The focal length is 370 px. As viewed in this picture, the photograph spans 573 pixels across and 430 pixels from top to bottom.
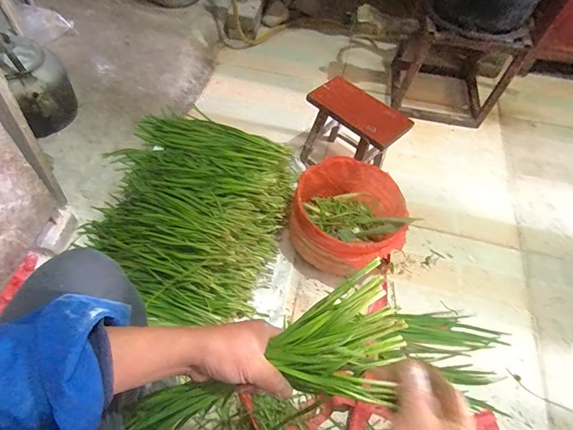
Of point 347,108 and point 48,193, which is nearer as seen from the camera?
point 48,193

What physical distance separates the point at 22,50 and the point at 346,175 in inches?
38.11

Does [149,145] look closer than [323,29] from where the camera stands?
Yes

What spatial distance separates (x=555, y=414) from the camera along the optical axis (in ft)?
2.858

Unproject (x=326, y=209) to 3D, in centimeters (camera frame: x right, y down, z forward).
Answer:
(11.0, -1.5, 109.5)

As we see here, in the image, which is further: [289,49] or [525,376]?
[289,49]

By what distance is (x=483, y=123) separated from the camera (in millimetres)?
1411

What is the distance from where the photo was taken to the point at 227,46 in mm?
1561

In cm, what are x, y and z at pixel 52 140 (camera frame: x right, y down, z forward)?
(-74.6, -23.7, 108.3)

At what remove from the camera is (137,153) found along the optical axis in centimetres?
114.9

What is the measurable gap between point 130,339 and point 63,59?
1.293 meters

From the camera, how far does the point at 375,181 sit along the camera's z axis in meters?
1.031

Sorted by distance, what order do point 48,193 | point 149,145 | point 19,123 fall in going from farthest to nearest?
point 149,145
point 48,193
point 19,123

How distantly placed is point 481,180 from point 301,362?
43.59 inches

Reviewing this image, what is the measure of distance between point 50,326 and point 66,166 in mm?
867

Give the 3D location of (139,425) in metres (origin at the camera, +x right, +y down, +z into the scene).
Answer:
(-0.179, 0.254, 0.420)

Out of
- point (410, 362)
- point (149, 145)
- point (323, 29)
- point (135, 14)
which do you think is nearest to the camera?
point (410, 362)

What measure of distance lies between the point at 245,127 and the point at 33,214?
0.772 meters

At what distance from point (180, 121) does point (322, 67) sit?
65.9cm

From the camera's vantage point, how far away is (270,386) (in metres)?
0.398

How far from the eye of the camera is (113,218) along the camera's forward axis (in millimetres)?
994

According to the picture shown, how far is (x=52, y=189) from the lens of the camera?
843mm

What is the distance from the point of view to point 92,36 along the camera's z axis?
133.5cm
